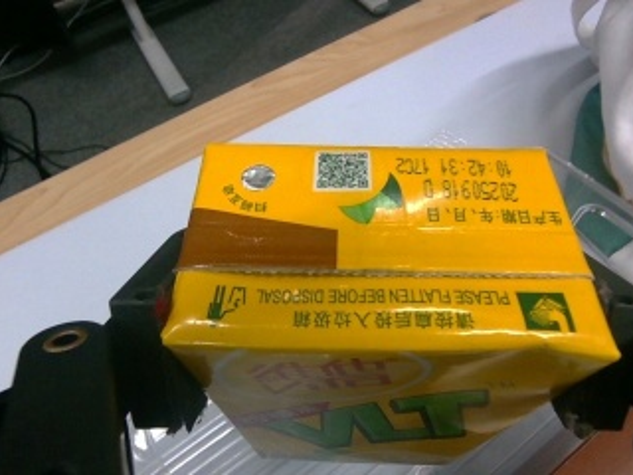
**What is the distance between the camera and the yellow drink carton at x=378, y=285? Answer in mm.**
68 millimetres.

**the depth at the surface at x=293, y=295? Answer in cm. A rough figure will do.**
7 centimetres.

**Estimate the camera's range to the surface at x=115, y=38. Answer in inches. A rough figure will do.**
62 inches.

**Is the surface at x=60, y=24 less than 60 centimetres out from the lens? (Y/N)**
N.

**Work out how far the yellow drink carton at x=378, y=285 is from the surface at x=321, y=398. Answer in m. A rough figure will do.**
0.03 metres.

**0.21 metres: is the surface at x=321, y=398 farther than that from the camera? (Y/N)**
N.

